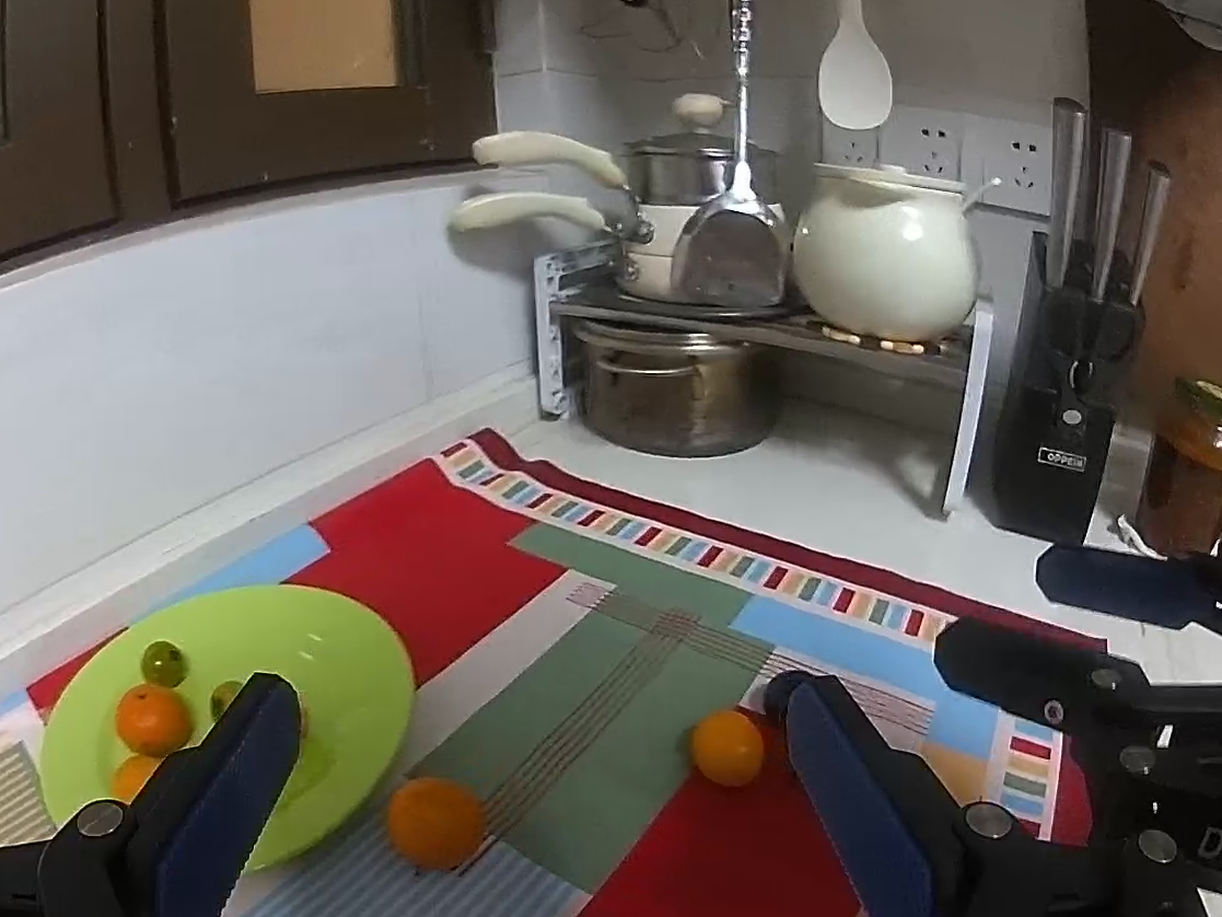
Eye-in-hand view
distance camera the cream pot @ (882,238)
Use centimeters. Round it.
The cream pot @ (882,238) sits about 40 centimeters away.

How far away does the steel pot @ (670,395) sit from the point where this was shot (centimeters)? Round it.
Maybe 55 centimeters.

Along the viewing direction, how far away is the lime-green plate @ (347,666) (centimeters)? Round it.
It's 35 centimeters away.

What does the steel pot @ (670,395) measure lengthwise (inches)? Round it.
It's about 7 inches long.

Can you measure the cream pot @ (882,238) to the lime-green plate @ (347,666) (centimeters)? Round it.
Somewhere around 44 centimeters.

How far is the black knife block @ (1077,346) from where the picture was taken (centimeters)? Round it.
Approximately 33 centimeters.

